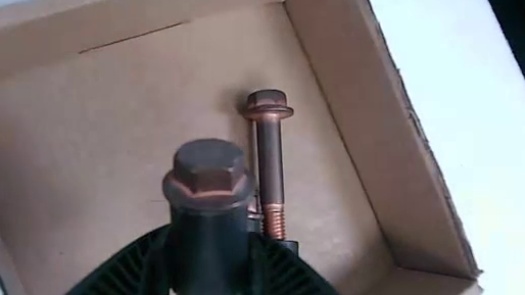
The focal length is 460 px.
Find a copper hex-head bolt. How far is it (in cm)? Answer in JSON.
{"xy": [267, 107], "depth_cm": 18.9}
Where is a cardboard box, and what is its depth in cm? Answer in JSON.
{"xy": [64, 97], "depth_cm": 17.1}
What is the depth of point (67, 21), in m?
0.15
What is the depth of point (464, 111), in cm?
27.2
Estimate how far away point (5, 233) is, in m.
0.16
